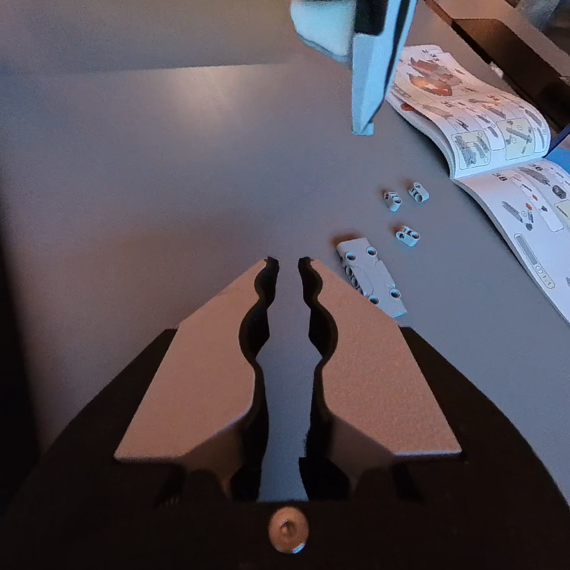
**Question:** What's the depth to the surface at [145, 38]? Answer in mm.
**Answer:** Estimated at 293 millimetres.

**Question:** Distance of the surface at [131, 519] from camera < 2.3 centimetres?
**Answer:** No

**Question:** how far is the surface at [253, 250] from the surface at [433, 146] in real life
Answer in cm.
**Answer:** Approximately 20.5 centimetres.

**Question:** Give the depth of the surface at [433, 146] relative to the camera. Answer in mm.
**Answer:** Maybe 305 millimetres.

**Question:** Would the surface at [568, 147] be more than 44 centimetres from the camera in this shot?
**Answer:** No

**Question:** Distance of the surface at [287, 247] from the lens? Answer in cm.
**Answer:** Estimated at 22.0 centimetres.

